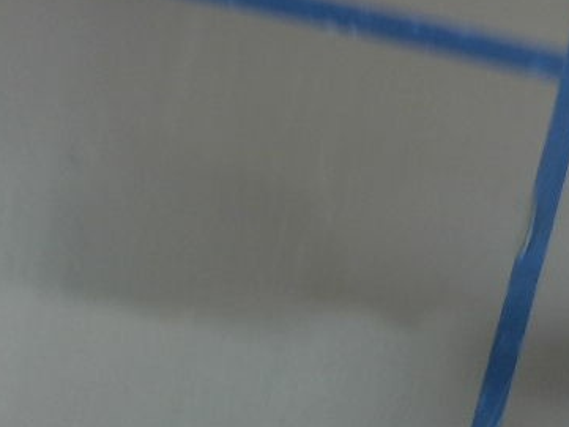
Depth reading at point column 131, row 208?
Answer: 0.26 m
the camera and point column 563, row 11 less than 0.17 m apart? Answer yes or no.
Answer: No
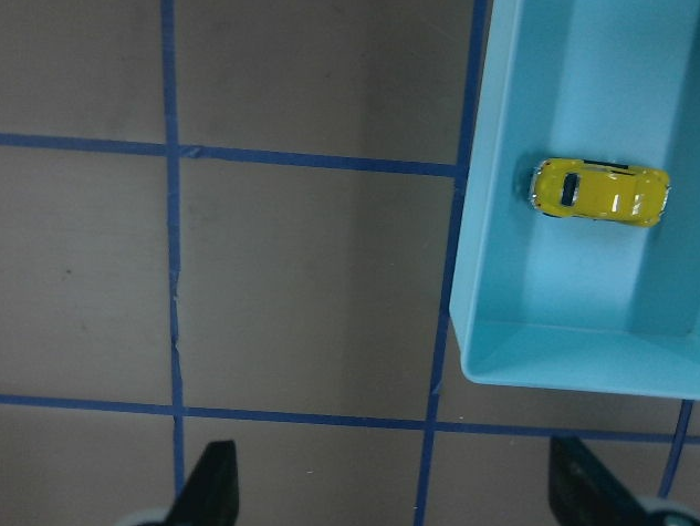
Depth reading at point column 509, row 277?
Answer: 0.45 m
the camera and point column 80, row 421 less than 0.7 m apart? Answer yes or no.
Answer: Yes
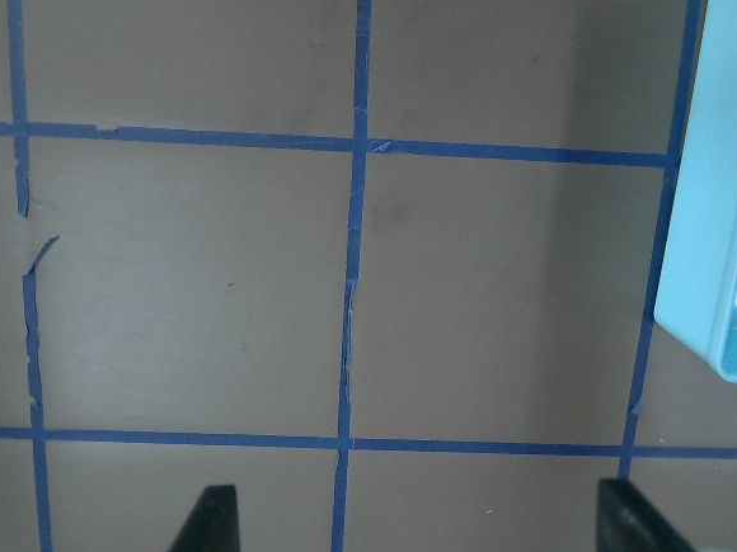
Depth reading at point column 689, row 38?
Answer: 0.43 m
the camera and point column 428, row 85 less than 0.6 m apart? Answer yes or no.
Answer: Yes
